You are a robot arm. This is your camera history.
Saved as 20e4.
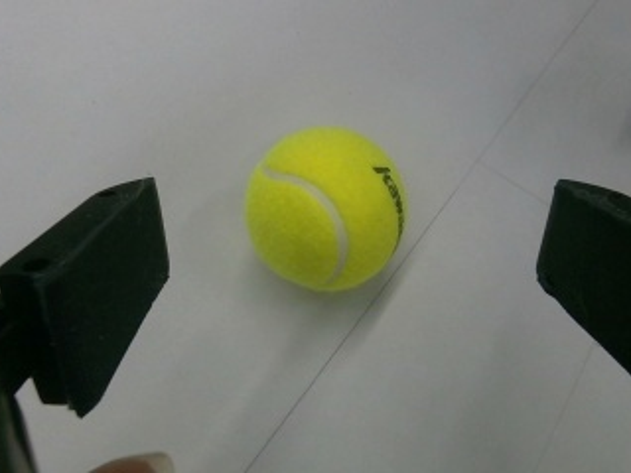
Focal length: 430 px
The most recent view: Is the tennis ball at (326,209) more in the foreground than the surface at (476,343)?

Yes.

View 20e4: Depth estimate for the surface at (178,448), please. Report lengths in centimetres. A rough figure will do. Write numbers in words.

Sixteen centimetres.

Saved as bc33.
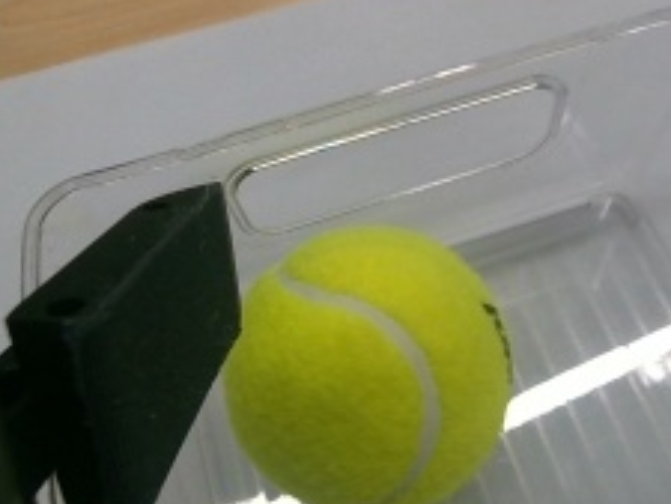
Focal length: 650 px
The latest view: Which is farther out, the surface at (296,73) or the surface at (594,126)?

The surface at (296,73).

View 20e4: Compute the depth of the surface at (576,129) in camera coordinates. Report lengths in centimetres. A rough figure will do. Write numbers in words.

Twenty-five centimetres.

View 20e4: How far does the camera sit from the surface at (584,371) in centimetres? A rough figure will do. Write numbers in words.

Nineteen centimetres.

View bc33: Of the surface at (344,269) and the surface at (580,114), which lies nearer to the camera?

The surface at (344,269).

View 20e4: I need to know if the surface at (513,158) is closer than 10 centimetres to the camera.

No.

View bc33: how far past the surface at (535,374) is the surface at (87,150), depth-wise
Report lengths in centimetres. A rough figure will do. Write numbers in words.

Seven centimetres.

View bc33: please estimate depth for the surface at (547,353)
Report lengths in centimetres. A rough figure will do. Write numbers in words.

Eighteen centimetres.

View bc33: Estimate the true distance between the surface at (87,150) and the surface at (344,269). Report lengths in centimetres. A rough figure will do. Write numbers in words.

Fifteen centimetres.

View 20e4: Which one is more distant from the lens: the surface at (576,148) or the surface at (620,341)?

The surface at (576,148).

